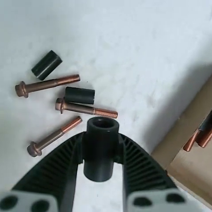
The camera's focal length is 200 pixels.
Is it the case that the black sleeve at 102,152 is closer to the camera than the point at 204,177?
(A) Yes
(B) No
(A)
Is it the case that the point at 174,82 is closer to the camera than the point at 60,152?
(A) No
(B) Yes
(A)
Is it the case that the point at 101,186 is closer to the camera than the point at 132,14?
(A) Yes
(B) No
(B)
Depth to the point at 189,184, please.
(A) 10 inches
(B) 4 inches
(A)
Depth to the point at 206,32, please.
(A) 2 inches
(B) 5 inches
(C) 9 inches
(C)
